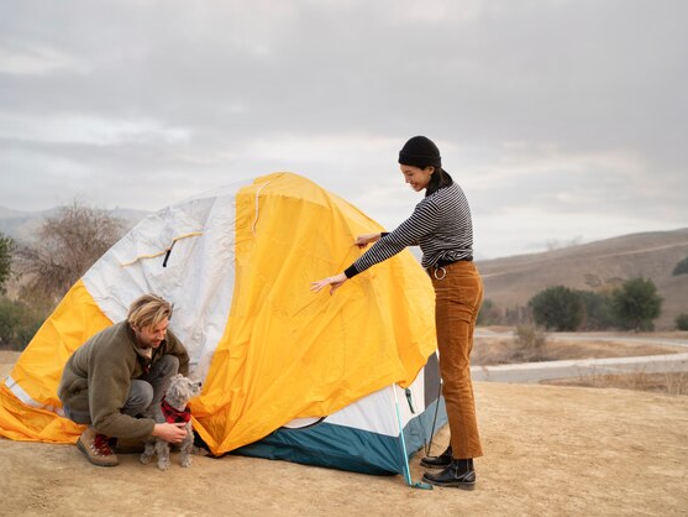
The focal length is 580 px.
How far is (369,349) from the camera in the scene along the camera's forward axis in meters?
4.46

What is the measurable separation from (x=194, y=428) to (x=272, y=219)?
71.1 inches

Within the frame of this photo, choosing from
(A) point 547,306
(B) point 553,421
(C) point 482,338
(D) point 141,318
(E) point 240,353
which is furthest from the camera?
(A) point 547,306

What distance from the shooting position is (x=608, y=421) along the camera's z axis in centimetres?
630

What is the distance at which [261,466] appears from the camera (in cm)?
423

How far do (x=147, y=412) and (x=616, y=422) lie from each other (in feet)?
16.2

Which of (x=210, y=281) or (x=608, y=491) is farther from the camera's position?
(x=210, y=281)

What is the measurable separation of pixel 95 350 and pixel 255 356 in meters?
1.18

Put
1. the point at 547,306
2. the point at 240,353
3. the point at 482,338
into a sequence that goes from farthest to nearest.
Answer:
the point at 547,306
the point at 482,338
the point at 240,353

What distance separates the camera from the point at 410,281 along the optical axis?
521 cm

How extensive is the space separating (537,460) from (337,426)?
6.08 feet

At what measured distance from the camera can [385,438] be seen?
13.7 ft

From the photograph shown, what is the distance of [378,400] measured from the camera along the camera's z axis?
430 cm

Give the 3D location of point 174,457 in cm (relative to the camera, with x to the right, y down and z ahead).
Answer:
(-126, 148, 432)

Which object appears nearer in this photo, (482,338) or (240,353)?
(240,353)

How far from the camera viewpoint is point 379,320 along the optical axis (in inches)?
178

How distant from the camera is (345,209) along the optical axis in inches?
207

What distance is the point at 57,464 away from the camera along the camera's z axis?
4.02 metres

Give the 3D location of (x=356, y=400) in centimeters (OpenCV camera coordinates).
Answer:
(9, 106, 431)

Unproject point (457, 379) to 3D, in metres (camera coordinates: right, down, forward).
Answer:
(0.79, 0.84, 3.98)

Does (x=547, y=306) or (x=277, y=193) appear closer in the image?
(x=277, y=193)

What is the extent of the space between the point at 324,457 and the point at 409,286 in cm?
167

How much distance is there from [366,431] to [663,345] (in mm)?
25237
